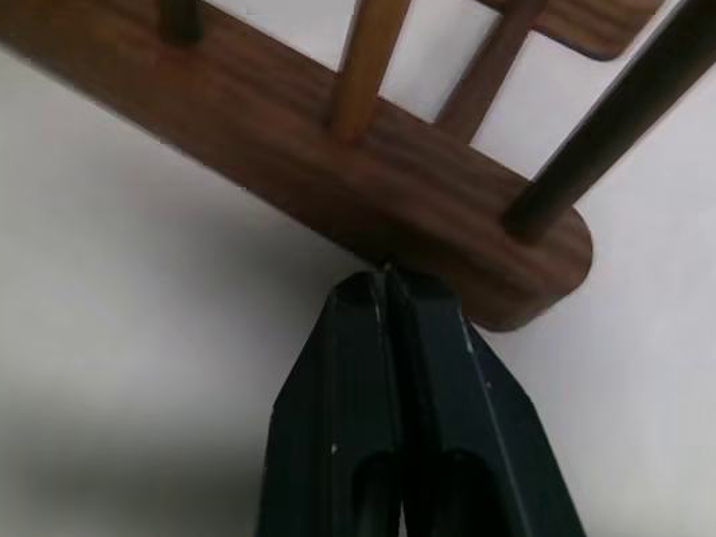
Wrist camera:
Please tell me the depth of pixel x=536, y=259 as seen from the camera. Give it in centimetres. 10.2
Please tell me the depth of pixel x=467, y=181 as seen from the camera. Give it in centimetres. 10.6
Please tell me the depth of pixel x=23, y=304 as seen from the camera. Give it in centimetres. 8.8
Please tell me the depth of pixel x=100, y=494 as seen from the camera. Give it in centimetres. 8.0
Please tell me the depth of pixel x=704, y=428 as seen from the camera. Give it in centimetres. 10.5
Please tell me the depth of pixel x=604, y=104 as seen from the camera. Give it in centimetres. 7.7
